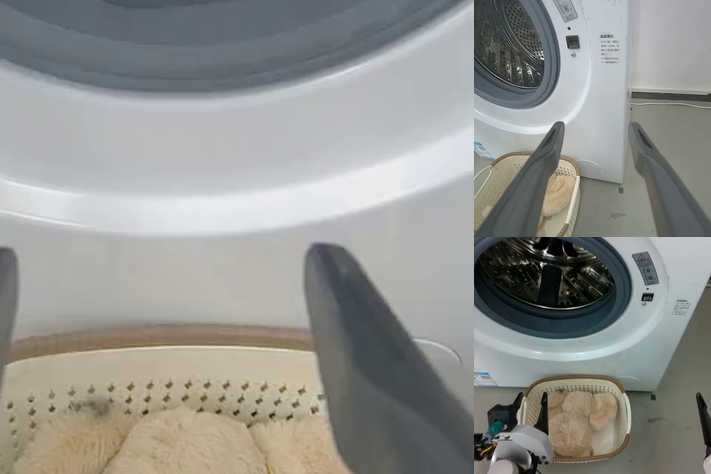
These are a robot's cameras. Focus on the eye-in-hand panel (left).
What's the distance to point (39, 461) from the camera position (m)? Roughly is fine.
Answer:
0.44m.
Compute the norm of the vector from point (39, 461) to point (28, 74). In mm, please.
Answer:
248mm.
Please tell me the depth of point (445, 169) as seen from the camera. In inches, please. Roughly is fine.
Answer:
14in.
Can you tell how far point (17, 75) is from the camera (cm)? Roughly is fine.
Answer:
32cm.
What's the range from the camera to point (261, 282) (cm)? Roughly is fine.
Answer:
42cm.
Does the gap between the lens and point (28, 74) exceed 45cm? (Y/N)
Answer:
N.
